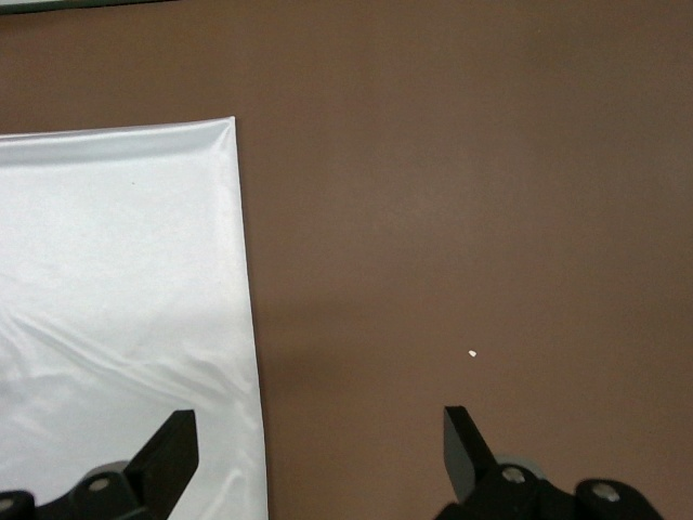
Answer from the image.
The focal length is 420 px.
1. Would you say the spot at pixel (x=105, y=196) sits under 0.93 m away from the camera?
yes
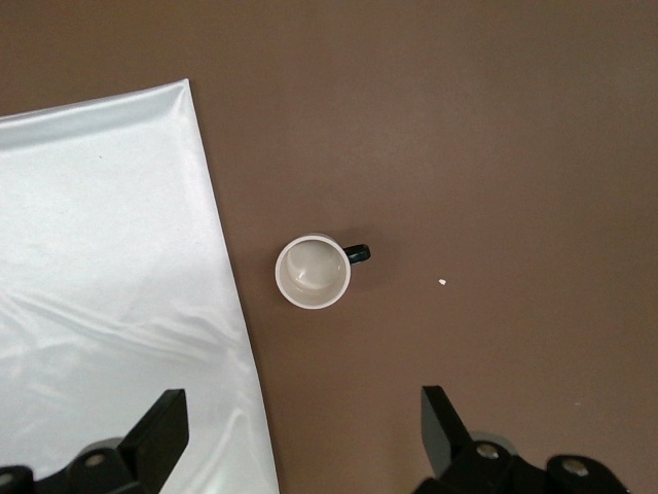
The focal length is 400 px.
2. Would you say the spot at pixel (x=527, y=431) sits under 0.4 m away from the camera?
no
